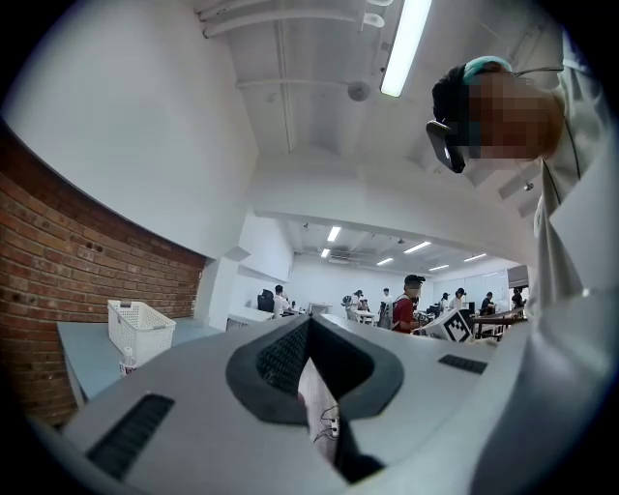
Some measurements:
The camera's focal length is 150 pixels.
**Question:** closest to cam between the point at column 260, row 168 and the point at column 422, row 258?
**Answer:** The point at column 260, row 168

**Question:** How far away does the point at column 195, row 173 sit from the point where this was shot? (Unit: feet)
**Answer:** 3.3 feet

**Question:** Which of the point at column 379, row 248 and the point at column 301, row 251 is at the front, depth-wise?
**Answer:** The point at column 379, row 248

